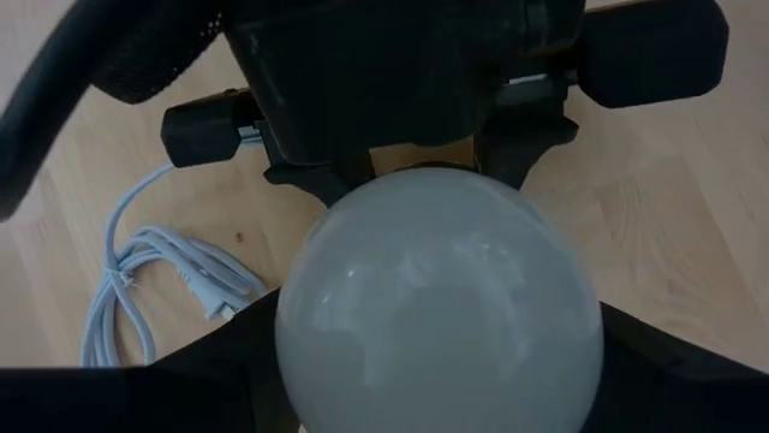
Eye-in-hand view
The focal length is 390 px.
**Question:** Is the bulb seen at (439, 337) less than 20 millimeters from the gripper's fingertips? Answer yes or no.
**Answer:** no

